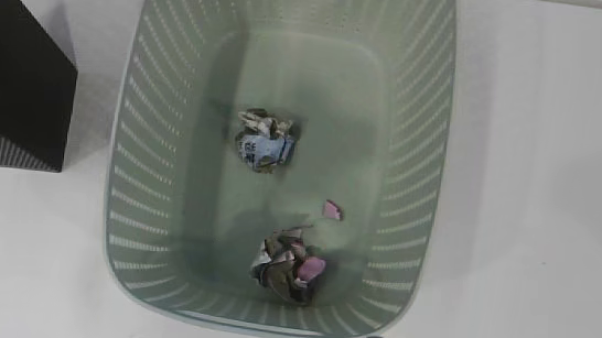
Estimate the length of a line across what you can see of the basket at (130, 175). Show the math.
Real size ≈ 15.7 cm
Edge pixels: (112, 142), (442, 175)
Apparent size = √((442 - 112)² + (175 - 142)²) = 332 px
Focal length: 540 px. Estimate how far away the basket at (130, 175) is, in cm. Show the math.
Distance from the camera = focal length × real size / apparent size = 540 × 15.7 / 332 = 25.5 cm
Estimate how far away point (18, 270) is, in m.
0.345
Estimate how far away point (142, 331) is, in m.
0.336
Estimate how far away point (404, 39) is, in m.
0.326
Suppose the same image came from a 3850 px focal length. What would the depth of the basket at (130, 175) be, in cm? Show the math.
Distance from the camera = focal length × real size / apparent size = 3850 × 15.7 / 332 = 182.1 cm
